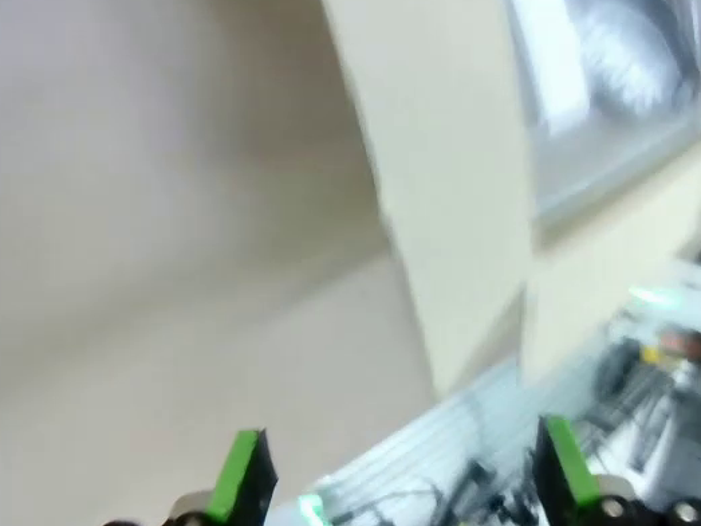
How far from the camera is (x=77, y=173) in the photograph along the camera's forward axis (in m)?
0.244

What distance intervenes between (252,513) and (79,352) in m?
0.211

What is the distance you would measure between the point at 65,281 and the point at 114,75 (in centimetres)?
12.3

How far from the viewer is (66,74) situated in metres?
0.225

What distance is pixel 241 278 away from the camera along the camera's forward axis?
1.112 ft

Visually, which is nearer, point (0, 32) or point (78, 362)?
point (0, 32)

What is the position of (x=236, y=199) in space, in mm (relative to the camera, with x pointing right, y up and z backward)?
(-77, 43, -320)

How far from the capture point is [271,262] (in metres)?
0.353

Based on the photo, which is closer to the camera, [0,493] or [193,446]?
[0,493]

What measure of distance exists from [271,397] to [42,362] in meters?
0.189

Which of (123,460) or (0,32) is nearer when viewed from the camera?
(0,32)

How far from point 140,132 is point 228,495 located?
0.229 meters

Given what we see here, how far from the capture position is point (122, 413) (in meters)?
0.296

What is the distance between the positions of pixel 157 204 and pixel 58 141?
7.5 cm

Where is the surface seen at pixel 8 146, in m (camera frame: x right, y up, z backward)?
(-0.185, 0.065, -0.213)

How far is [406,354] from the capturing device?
50.1 cm

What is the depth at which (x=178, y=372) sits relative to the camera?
1.055 ft

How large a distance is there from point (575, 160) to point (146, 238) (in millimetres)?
398

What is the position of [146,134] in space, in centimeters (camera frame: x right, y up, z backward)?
(-12.1, 7.7, -26.7)

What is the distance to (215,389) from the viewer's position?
1.134 ft

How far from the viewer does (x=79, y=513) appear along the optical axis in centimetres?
28.0
